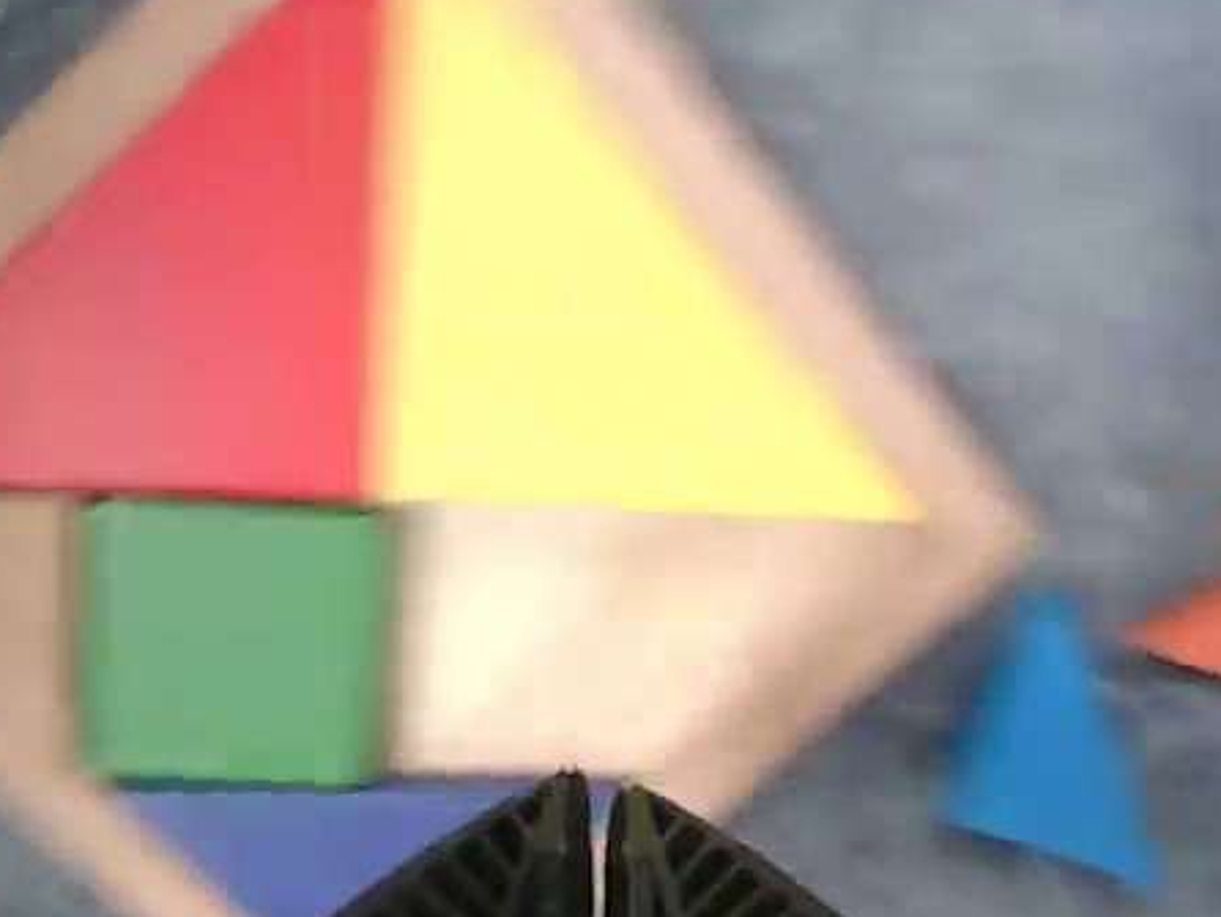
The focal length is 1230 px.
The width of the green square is 1.5 inches.
